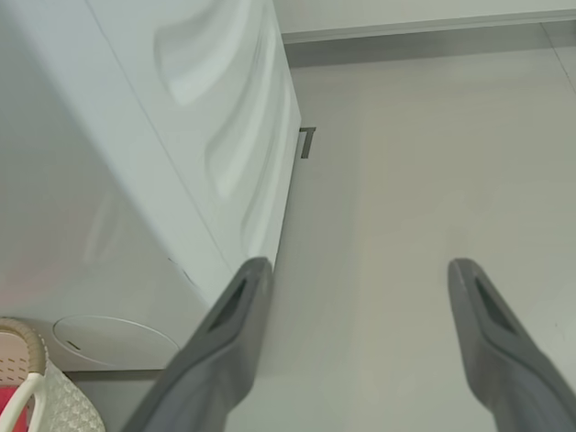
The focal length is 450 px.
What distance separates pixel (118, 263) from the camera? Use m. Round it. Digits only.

0.32

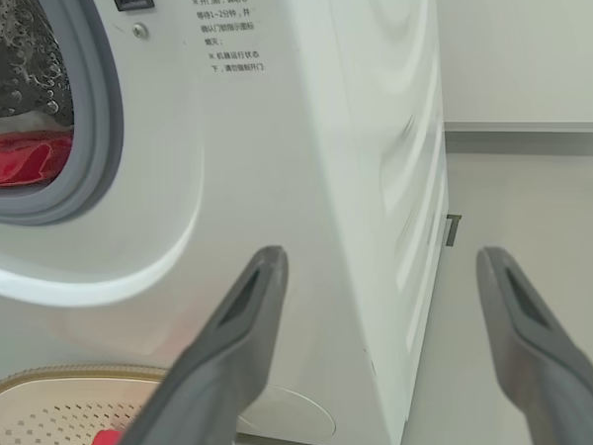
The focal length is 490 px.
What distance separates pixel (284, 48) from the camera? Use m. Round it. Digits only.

0.24

